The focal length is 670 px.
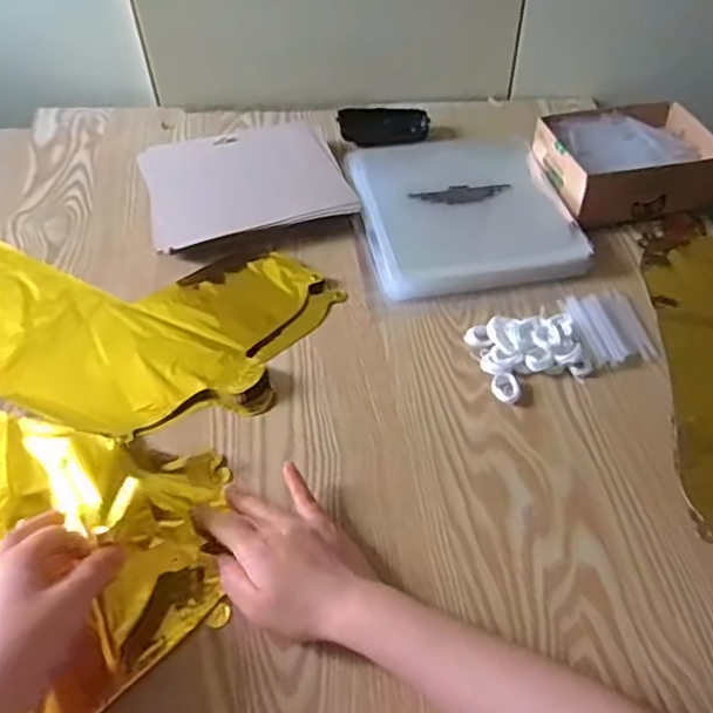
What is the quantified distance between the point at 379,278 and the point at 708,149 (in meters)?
0.416

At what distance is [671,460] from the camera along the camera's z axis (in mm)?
541

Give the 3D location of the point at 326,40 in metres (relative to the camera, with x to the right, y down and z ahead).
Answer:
(-0.037, -0.413, 0.891)

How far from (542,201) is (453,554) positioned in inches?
16.49

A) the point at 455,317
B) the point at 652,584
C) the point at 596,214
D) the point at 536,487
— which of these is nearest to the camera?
the point at 652,584

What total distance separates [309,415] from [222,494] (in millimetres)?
98

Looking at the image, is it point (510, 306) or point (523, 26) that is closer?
point (510, 306)

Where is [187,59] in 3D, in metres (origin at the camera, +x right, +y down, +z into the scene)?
(-0.204, -0.363, 0.853)

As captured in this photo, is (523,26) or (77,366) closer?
(77,366)

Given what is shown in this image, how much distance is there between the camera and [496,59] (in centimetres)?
90.2

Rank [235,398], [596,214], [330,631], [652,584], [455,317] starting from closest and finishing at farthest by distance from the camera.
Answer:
[330,631] < [652,584] < [235,398] < [455,317] < [596,214]

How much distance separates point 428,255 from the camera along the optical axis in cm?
67.9

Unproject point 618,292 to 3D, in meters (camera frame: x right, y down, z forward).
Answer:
(0.268, -0.065, 0.664)

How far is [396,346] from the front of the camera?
62.3 cm

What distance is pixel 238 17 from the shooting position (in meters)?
0.843

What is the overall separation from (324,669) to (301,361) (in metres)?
0.263

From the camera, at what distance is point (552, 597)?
1.529 feet

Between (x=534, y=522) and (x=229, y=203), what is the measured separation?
466 millimetres

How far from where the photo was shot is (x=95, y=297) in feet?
2.163

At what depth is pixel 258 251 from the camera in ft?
2.315

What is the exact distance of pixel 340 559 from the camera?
0.453 m

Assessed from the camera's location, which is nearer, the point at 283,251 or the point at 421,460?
the point at 421,460

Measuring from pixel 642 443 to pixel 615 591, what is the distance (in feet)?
0.451
